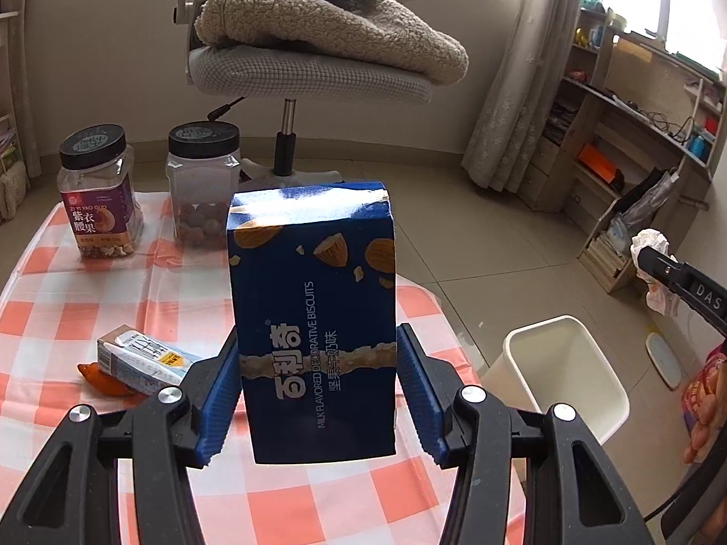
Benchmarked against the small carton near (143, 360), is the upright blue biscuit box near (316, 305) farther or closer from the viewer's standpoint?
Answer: Closer
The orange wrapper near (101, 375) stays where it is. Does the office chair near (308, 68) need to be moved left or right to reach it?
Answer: Left
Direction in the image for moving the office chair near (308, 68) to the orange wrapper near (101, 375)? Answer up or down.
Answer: Down
